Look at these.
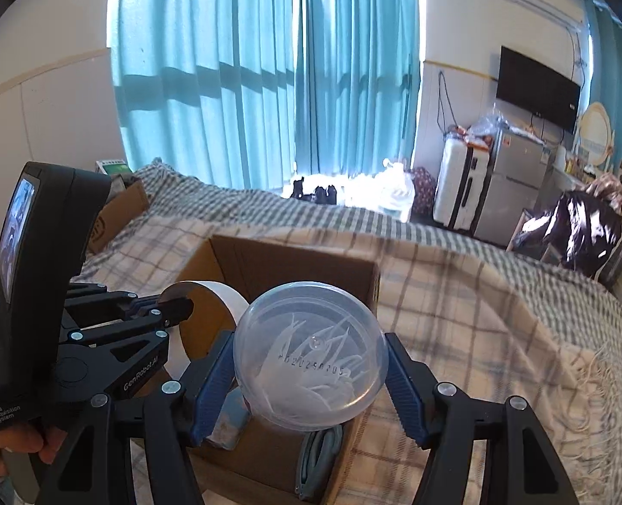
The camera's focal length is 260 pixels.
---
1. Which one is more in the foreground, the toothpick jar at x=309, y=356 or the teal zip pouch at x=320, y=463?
the toothpick jar
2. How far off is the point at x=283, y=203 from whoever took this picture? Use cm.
approximately 54.7 cm
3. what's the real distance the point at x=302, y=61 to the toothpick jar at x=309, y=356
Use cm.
approximately 222.6 cm
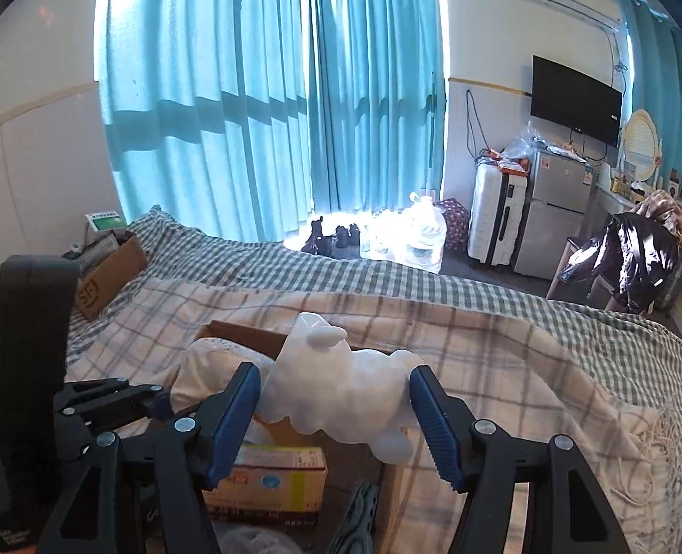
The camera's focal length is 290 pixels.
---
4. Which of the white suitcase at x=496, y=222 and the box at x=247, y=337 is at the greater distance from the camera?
the white suitcase
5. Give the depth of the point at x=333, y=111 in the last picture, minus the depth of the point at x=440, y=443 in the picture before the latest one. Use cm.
184.6 cm
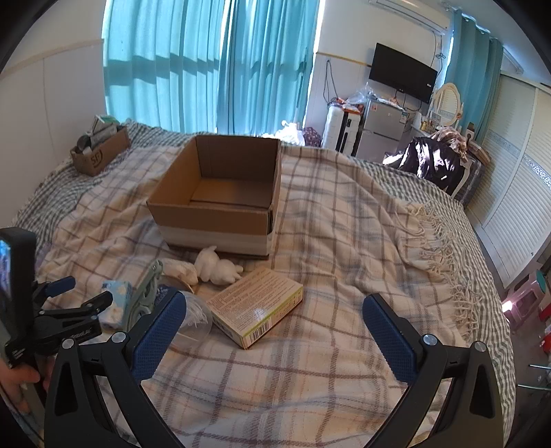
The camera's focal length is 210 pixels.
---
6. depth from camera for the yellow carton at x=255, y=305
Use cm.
approximately 23.2 cm
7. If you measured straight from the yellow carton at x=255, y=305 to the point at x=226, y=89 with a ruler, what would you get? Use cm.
approximately 236.6 cm
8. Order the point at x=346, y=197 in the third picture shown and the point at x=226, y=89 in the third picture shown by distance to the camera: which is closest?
the point at x=346, y=197 in the third picture shown
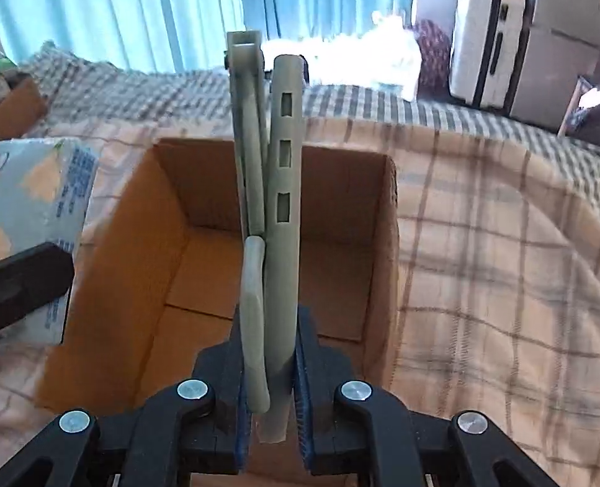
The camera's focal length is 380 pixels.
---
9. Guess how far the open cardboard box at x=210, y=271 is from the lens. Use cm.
approximately 33.4 cm
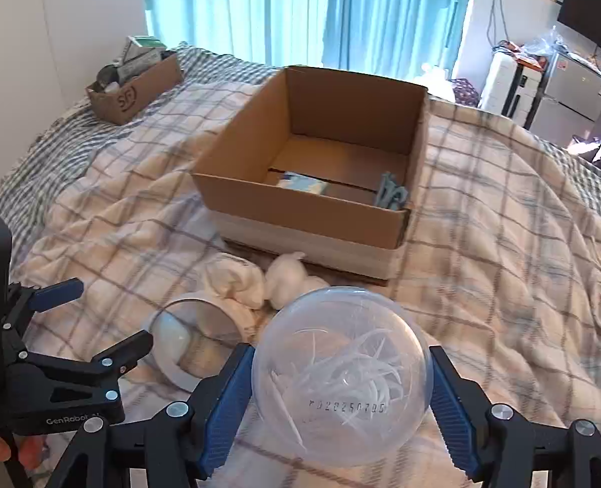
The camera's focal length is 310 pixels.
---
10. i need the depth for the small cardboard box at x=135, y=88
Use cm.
approximately 56.1 cm
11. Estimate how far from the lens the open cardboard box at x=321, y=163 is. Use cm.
approximately 39.3 cm
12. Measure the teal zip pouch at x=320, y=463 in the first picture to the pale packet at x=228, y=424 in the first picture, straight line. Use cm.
approximately 9.9 cm
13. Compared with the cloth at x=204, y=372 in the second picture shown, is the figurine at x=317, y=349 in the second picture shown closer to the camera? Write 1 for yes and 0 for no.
1
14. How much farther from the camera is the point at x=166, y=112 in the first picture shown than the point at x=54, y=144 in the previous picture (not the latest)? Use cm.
75.9 cm
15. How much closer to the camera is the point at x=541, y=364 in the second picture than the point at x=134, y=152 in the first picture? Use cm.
52.2 cm
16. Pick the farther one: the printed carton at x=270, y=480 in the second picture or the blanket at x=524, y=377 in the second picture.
the blanket
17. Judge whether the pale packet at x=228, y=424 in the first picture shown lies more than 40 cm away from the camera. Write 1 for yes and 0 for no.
0
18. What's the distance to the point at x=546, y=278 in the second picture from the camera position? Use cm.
approximately 155.0 cm
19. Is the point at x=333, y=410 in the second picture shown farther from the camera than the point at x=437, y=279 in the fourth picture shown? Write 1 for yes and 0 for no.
0
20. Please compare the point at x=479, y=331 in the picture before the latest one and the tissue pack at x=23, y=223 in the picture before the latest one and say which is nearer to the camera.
the tissue pack at x=23, y=223 in the picture before the latest one
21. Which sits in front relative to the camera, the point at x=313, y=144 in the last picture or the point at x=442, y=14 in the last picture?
the point at x=313, y=144 in the last picture
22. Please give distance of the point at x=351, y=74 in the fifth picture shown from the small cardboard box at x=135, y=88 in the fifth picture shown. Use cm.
approximately 51.1 cm
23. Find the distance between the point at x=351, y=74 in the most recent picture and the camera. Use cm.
approximately 33.5 cm
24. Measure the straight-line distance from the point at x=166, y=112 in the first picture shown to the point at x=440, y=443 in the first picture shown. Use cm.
approximately 121.1 cm
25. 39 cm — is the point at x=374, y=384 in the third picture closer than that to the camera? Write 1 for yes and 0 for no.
1
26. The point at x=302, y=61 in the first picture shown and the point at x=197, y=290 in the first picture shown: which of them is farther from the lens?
the point at x=302, y=61 in the first picture shown
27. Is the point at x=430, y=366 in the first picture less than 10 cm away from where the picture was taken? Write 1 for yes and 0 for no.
0
